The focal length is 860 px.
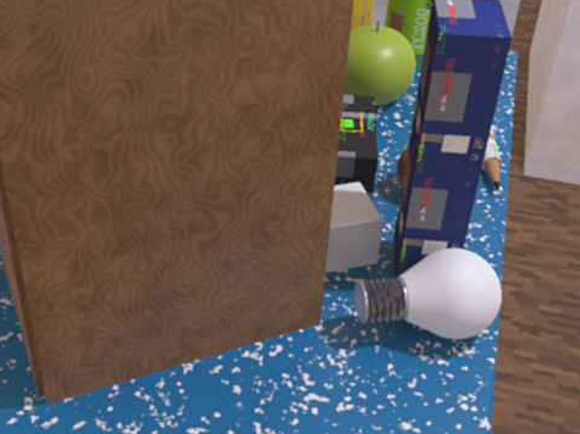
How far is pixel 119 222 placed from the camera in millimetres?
421

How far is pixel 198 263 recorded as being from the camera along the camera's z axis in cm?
46.3

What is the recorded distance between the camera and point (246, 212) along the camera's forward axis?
0.46 m

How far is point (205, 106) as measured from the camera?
40.1 cm

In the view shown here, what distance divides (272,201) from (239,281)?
5.5 cm

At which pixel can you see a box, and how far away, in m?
(449,126), 0.487 m

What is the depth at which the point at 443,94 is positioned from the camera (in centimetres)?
47.4

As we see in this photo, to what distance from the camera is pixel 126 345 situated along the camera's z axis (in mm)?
478

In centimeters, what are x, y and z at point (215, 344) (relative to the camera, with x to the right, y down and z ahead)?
(-4.4, 7.5, 51.0)

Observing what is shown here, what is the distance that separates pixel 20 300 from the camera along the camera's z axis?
0.43m

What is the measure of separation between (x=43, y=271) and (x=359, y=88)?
1.189 feet

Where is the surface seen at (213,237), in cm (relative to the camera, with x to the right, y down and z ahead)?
(-4.1, 1.1, 45.5)

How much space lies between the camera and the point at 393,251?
0.59 metres

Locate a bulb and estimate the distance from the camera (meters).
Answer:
(436, 295), 0.506 meters
